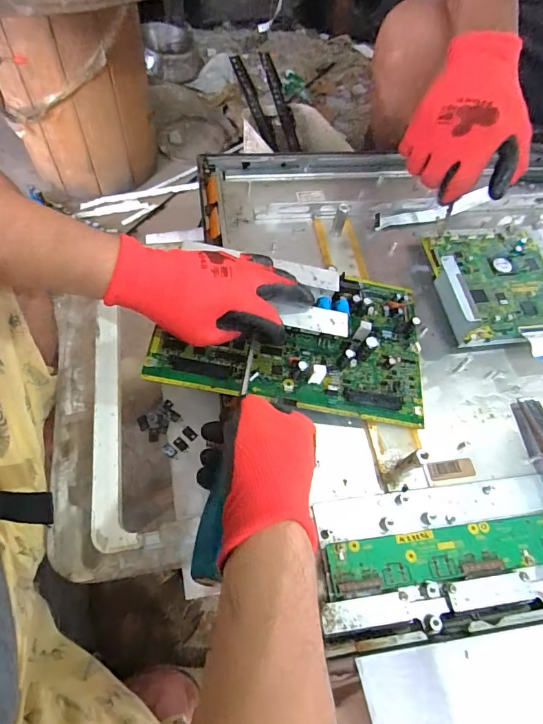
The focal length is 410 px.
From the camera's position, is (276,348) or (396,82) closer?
(276,348)

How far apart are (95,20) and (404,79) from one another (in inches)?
19.75

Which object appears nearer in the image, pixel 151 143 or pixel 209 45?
pixel 151 143

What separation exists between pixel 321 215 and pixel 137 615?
2.050 ft

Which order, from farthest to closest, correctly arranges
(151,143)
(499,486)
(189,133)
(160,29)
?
(160,29) > (189,133) > (151,143) > (499,486)

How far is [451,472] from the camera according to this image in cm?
43.2

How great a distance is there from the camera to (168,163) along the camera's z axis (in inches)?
41.08

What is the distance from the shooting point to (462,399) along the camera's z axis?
0.475 m

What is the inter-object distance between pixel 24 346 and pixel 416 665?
1.641 feet

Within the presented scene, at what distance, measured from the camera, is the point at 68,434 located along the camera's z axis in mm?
432

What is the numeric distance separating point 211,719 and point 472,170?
48.1 cm

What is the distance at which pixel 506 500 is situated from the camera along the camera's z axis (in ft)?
1.373

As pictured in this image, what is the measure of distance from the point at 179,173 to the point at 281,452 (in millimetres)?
963

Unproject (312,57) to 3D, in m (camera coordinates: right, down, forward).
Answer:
(0.134, -1.008, 1.373)

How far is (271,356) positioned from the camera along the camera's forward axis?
44.5 centimetres

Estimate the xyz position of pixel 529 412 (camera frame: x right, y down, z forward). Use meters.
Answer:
(0.282, 0.055, 0.462)

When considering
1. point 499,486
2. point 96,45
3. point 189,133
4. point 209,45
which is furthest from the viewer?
point 209,45

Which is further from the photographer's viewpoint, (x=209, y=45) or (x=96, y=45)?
(x=209, y=45)

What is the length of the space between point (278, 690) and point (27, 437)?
0.325 metres

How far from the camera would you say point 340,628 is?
13.57 inches

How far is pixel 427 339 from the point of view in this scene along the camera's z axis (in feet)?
1.652

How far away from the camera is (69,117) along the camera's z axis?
78.0cm

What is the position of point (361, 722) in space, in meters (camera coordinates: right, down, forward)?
(0.121, 0.483, 0.559)
